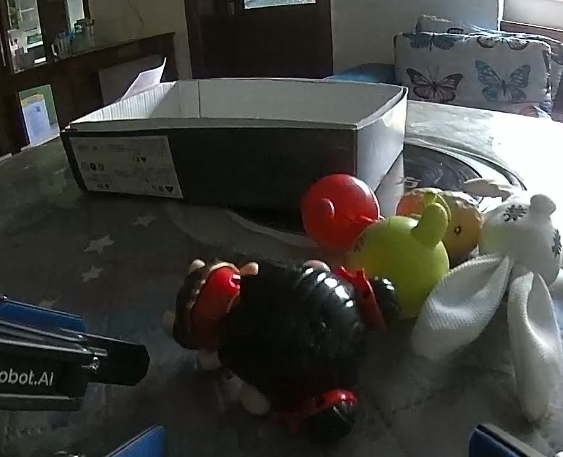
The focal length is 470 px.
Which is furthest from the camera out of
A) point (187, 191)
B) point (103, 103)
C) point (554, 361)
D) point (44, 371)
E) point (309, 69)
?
point (103, 103)

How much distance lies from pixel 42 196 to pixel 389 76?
1.576 metres

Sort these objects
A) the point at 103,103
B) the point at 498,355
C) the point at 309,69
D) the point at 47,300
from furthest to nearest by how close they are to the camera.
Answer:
the point at 103,103 > the point at 309,69 > the point at 47,300 > the point at 498,355

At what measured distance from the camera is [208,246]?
1.002ft

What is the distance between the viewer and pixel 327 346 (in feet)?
0.494

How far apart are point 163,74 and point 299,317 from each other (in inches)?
107.05

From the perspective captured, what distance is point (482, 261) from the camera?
0.632ft

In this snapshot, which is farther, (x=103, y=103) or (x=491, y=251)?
(x=103, y=103)

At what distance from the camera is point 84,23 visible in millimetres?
2527

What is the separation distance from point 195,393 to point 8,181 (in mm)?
497

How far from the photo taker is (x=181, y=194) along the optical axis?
1.223 ft

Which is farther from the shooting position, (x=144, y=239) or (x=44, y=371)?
(x=144, y=239)

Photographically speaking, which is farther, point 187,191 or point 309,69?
point 309,69

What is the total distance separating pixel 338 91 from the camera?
47.3 cm

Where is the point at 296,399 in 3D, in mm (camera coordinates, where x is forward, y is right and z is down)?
(153, 5, 59)

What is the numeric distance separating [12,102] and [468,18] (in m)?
3.413

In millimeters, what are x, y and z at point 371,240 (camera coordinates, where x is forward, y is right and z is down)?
(201, 39, 5)

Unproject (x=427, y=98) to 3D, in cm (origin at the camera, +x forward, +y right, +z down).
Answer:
(163.5, 52.7, -50.0)

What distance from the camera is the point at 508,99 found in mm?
1487

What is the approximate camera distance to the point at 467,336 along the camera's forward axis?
6.62 inches

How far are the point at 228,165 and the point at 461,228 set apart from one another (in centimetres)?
17.5

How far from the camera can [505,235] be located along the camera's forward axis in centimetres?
20.4

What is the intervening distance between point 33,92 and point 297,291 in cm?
453.2
